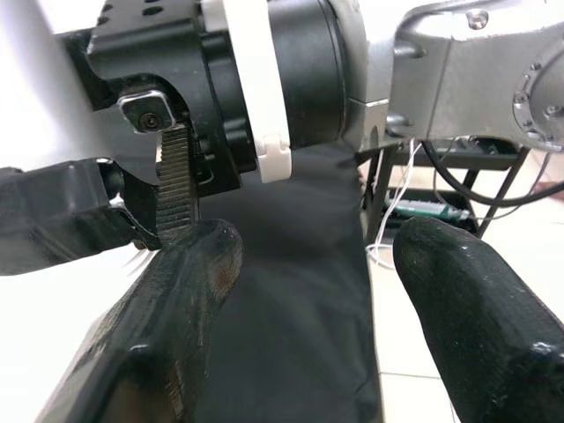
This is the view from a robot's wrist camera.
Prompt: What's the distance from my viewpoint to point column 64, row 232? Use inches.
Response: 3.5 inches.

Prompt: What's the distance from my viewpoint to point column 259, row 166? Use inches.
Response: 4.3 inches.

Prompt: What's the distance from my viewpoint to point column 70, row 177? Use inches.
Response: 3.5 inches.

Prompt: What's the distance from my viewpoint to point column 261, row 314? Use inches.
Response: 8.8 inches.

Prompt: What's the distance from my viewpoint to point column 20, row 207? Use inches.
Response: 3.3 inches.

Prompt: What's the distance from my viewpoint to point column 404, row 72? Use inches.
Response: 4.2 inches.

